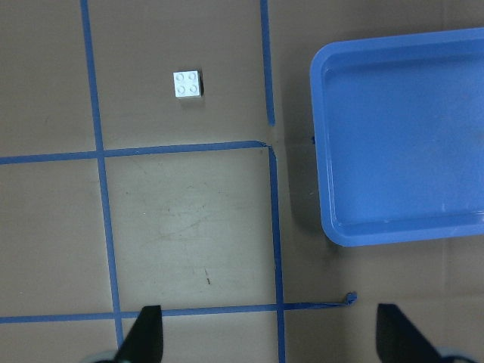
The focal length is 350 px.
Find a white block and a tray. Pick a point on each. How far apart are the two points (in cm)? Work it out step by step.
White block: at (187, 81), depth ≈ 46.5 cm
Tray: at (398, 100), depth ≈ 47.7 cm
Difference in the image plane ≈ 28.8 cm
Depth difference = 47.7 - 46.5 = 1.2 cm
Total distance = √(difference in the image plane² + depth difference²) = √(28.8² + 1.2²) = 28.8 cm
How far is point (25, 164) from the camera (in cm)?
49.9
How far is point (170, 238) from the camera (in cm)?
50.8
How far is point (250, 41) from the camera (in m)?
0.47
